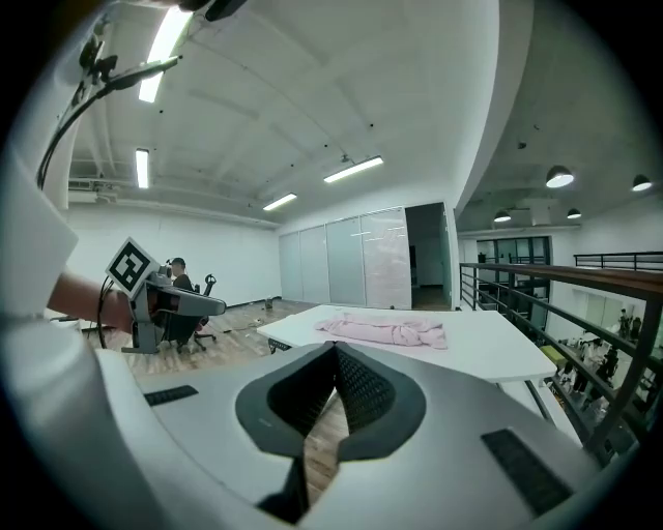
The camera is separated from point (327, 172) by 3334 mm.
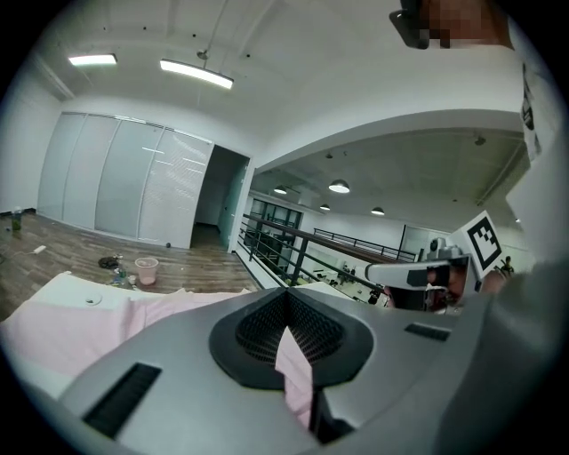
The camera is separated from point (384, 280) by 141 mm.
